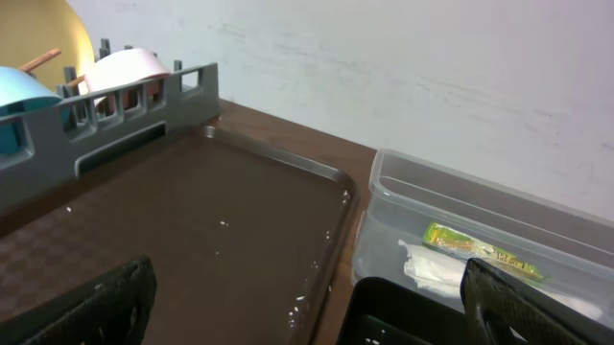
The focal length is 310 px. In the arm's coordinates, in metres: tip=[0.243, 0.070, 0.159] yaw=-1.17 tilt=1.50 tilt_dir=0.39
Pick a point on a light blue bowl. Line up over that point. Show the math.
Light blue bowl: pixel (26, 96)
Spot straight below the gripper: below the image
Gap right in the image ≈ -0.248 m
Gap up in the image ≈ 0.208 m
Image right, in the arm's axes = (cos(yaw), sin(yaw)) = (cos(-1.17), sin(-1.17)) = (0.390, -0.921)
Image up, in the arm's axes = (-sin(yaw), cos(yaw)) = (0.921, 0.390)
Move = gap right × image right + gap up × image up = -0.248 × (0.390, -0.921) + 0.208 × (0.921, 0.390) = (0.095, 0.310) m
Goal = tip + move = (0.243, 0.070) + (0.095, 0.310) = (0.338, 0.380) m
Length of the move = √(0.095² + 0.310²) = 0.324 m
Lined up before moving (within 0.02 m)? 0.324 ≥ 0.02, so no
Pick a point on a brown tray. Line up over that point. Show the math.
Brown tray: pixel (214, 202)
Spot straight below the gripper: below the image
Gap right in the image ≈ -0.086 m
Gap up in the image ≈ 0.244 m
Image right, in the arm's axes = (cos(yaw), sin(yaw)) = (cos(-1.17), sin(-1.17)) = (0.390, -0.921)
Image up, in the arm's axes = (-sin(yaw), cos(yaw)) = (0.921, 0.390)
Move = gap right × image right + gap up × image up = -0.086 × (0.390, -0.921) + 0.244 × (0.921, 0.390) = (0.191, 0.174) m
Goal = tip + move = (0.243, 0.070) + (0.191, 0.174) = (0.434, 0.244) m
Length of the move = √(0.191² + 0.174²) = 0.258 m
Lined up before moving (within 0.02 m)? 0.258 ≥ 0.02, so no
